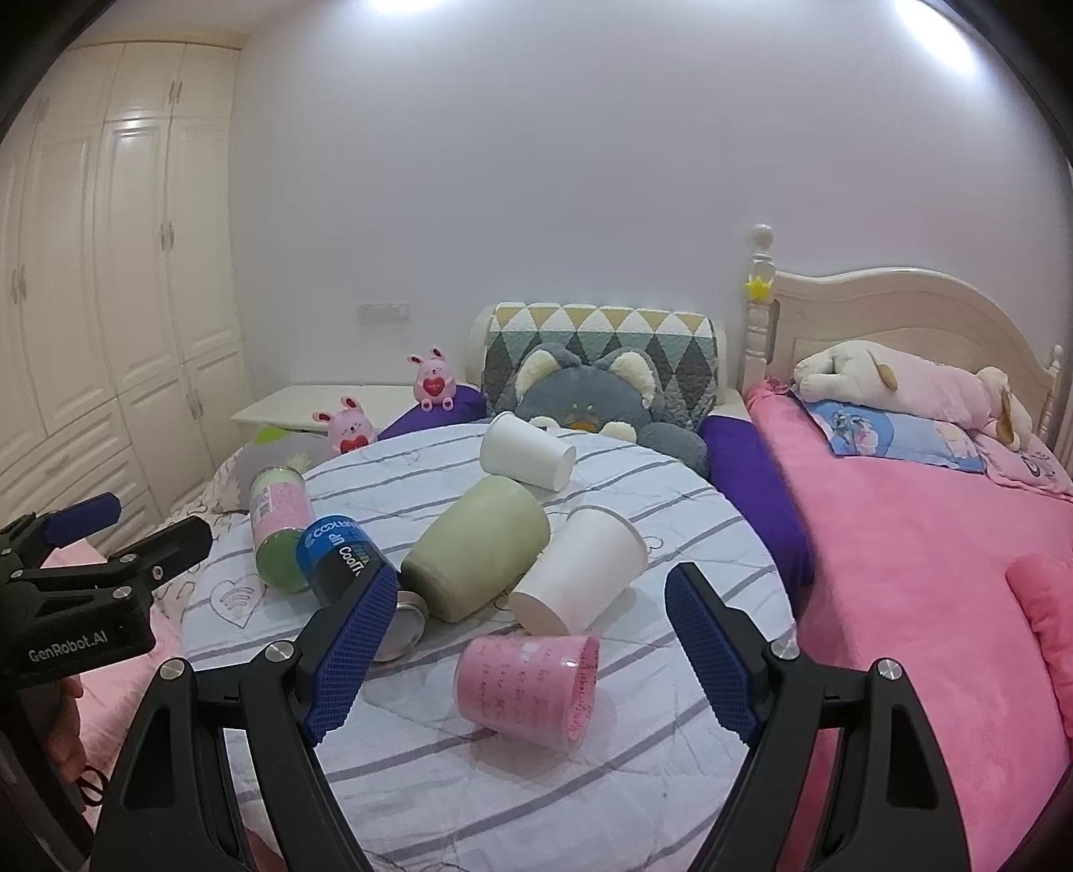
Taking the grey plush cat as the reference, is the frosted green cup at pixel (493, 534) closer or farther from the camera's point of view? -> closer
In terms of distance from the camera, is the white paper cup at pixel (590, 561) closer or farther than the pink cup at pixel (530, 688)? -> farther
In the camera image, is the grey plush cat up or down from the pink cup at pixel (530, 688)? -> up
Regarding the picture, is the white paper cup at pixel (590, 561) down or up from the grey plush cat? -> down
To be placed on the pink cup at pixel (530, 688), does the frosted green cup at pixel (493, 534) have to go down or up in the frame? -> down
